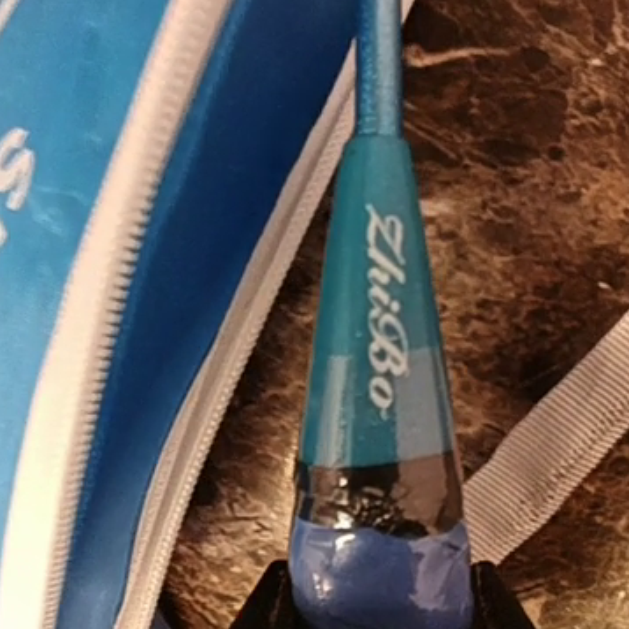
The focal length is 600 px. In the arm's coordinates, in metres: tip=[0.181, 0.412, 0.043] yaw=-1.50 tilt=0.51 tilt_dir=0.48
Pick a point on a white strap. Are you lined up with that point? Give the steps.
White strap: pixel (559, 443)
Going straight down, the gripper lands at: (382, 587)
Gap right in the picture ≈ 0.030 m
Gap up in the picture ≈ 0.019 m
Picture right, in the arm's axes = (cos(yaw), sin(yaw)) = (cos(-1.50), sin(-1.50)) = (0.071, -0.997)
Picture up, in the arm's axes = (-sin(yaw), cos(yaw)) = (0.997, 0.071)
Move = gap right * picture right + gap up * picture up = 0.030 * (0.071, -0.997) + 0.019 * (0.997, 0.071) = (0.021, -0.029) m
Target = tip + move = (0.181, 0.412) + (0.021, -0.029) = (0.202, 0.383) m
Distance to move = sqrt(0.021^2 + (-0.029)^2) = 0.036 m
Lined up (within 0.02 m)? 0.036 >= 0.02, so no
